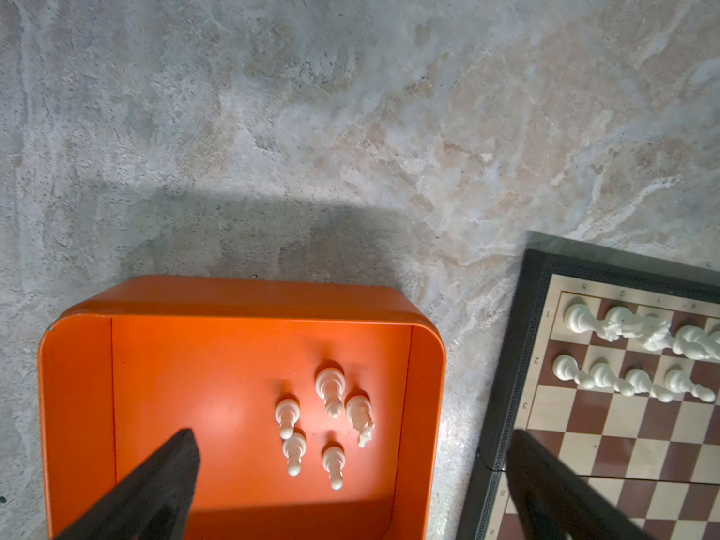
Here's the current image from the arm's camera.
If you covered the half of the photo that doesn't show the part of the orange tray at (172,353), which half would stay visible, left or right? Return JSON.
=> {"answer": "left"}
To spot the orange tray at (172,353) near the beginning of an edge-to-edge sweep of the photo, should the sweep begin at the left or right edge? Return JSON.
=> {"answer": "left"}
